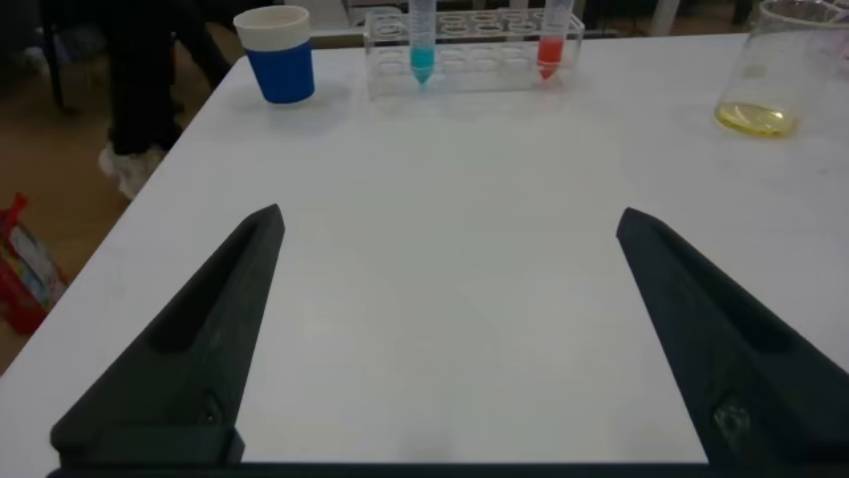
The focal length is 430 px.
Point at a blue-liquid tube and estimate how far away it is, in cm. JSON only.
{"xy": [422, 68], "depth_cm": 48.6}
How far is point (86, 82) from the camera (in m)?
2.35
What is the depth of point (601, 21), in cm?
288.8
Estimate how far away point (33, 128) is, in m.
1.98
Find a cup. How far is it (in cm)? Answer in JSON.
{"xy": [279, 53], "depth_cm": 44.3}
